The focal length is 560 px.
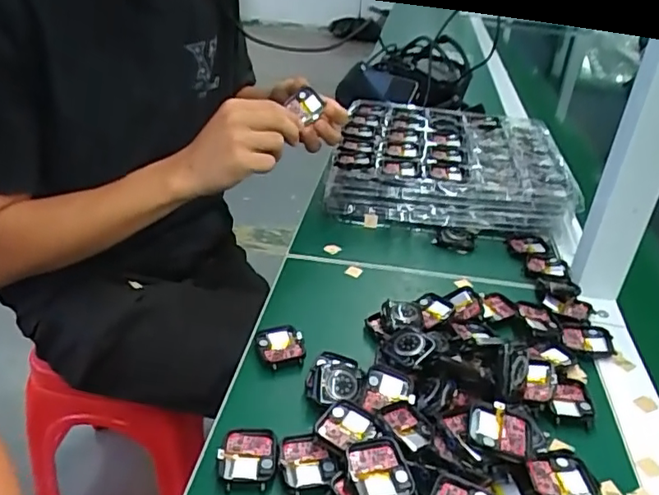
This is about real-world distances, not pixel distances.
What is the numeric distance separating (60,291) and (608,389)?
0.615m

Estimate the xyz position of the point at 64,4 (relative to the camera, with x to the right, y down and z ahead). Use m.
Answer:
(-0.264, -0.242, 0.561)

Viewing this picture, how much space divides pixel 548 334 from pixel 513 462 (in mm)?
161

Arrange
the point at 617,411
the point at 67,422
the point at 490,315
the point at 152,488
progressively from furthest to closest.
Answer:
the point at 152,488, the point at 67,422, the point at 490,315, the point at 617,411

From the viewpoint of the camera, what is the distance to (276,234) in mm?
2068

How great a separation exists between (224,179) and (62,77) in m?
0.192

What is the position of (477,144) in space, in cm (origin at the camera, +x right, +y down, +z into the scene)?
(19.9, -13.8, 75.4)

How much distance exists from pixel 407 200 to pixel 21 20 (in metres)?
0.432

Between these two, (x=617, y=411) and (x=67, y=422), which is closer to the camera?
(x=617, y=411)

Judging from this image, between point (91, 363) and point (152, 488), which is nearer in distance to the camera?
point (91, 363)

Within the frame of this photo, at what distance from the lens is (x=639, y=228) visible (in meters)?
0.523

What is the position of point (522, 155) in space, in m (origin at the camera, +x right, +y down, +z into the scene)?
(0.245, -0.117, 0.714)

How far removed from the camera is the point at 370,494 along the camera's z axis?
33.9 centimetres

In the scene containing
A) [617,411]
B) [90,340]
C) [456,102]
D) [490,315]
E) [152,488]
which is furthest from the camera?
[152,488]

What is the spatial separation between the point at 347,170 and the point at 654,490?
16.55 inches

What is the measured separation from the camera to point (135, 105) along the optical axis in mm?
780

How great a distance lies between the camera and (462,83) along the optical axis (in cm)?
105.4

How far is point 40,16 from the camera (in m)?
0.552

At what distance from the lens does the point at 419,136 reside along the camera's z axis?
74.3 centimetres

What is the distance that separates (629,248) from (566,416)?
0.651ft

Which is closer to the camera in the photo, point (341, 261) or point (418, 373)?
point (418, 373)

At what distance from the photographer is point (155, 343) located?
2.234 feet

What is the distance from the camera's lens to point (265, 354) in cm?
46.5
